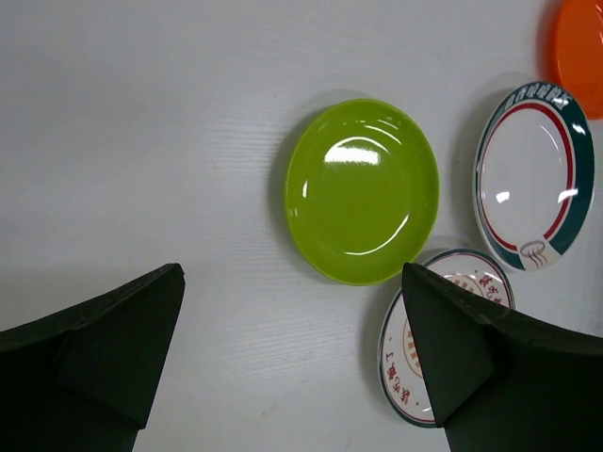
The lime-green plate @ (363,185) lies roughly 18cm from the fingertips.
